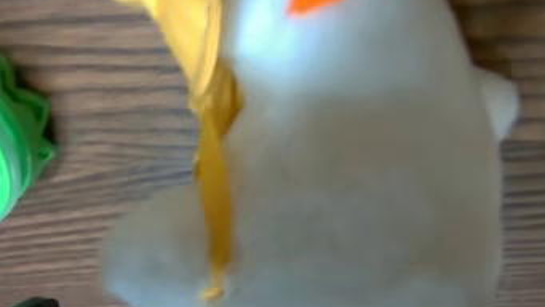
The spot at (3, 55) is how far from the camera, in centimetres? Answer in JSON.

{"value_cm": 15.0}

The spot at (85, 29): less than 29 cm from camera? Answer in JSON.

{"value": true}

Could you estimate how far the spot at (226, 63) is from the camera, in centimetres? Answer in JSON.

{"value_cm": 8.8}

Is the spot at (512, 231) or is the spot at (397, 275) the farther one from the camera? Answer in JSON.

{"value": "spot at (512, 231)"}

